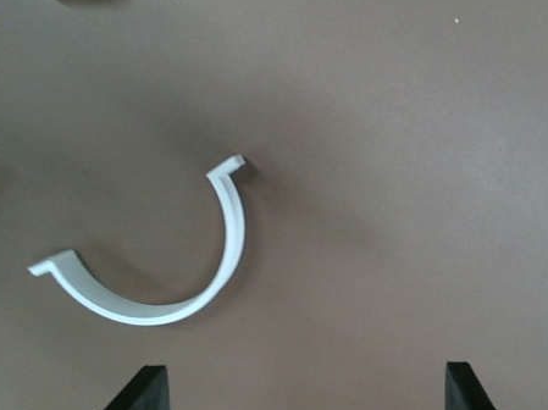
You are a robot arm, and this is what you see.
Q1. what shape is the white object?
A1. Half-ring with outward end tabs

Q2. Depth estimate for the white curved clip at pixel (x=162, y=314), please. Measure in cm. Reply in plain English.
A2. It's roughly 38.4 centimetres from the lens.

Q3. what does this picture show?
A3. A wrist camera view of a single white arc-shaped part on a plain brownish surface, with two dark gripper tips at the bottom.

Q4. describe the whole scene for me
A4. A white curved piece with a short tab at each end lies on a plain brownish-grey surface, toward the left of the view. Two dark gripper fingertips poke in at the bottom edge. The rest of the surface is mostly bare, with soft shadows around the piece.

